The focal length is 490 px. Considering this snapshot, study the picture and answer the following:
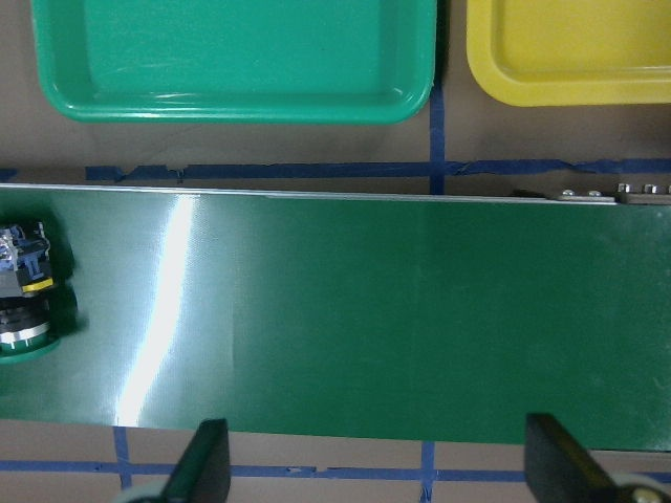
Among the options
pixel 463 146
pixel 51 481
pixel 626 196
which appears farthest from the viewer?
pixel 51 481

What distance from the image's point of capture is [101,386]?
0.999 feet

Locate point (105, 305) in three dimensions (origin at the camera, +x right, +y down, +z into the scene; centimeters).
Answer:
(-14.1, 3.3, 29.6)

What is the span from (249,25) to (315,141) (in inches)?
3.39

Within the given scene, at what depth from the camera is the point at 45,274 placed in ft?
0.92

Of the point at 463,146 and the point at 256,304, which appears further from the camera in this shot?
the point at 463,146

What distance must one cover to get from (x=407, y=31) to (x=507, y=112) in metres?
0.09

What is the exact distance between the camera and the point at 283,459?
0.39 metres

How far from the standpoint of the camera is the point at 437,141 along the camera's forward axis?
331 mm

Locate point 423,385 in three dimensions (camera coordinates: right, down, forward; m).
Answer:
(0.051, 0.081, 0.294)

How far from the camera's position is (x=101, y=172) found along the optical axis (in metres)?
0.35

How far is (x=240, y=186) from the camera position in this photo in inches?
13.56

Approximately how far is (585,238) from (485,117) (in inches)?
4.18

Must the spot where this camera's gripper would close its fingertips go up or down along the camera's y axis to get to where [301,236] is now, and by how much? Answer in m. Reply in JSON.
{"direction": "up", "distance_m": 0.066}

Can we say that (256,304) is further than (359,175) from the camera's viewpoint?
No

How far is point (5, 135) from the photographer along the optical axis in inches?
13.63

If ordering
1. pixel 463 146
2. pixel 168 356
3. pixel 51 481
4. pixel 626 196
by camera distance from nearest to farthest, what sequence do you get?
1. pixel 626 196
2. pixel 168 356
3. pixel 463 146
4. pixel 51 481

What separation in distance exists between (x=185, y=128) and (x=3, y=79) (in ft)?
0.43

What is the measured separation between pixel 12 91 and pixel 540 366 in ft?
1.30

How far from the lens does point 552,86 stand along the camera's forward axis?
0.29m

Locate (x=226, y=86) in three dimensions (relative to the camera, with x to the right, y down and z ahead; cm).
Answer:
(-7.5, -11.2, 32.9)

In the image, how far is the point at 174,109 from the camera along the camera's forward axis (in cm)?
31.0

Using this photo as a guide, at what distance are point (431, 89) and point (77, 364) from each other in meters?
0.29

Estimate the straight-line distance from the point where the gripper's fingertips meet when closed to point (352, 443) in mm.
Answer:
243

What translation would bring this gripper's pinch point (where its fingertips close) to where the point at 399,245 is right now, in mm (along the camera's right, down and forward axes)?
(24, -61, 118)

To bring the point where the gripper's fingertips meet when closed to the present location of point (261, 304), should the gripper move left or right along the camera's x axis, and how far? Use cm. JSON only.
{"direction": "left", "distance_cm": 5.7}

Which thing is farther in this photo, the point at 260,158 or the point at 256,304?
the point at 260,158
